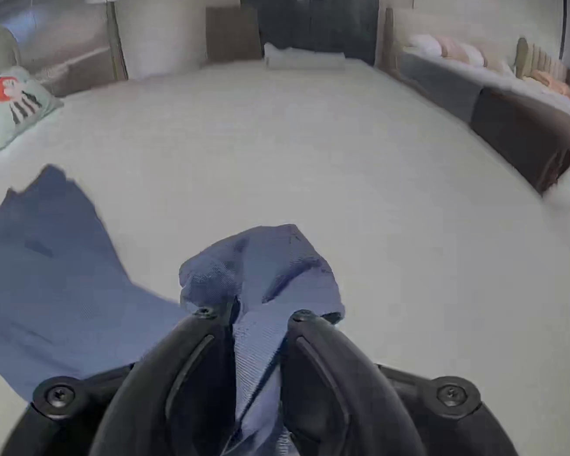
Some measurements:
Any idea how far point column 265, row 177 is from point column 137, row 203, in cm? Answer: 16.3
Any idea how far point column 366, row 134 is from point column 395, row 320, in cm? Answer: 31.8
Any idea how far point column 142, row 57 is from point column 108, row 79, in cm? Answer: 45.2
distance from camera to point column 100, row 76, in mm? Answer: 1587
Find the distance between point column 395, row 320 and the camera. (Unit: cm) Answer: 17.4
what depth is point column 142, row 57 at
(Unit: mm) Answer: 1852
